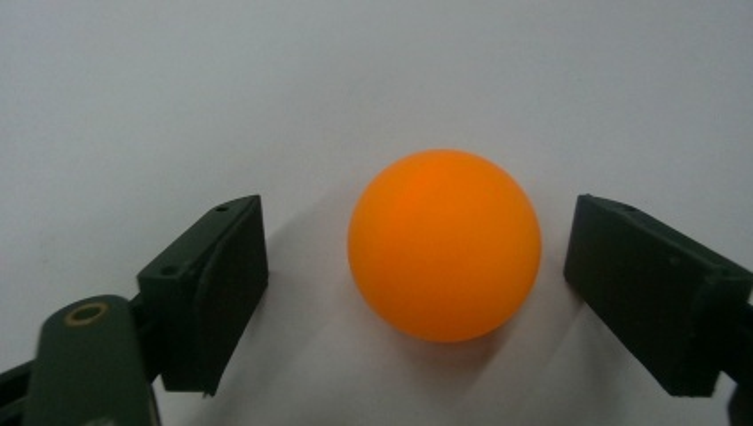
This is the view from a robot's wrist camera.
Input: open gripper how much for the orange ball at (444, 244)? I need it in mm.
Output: 37
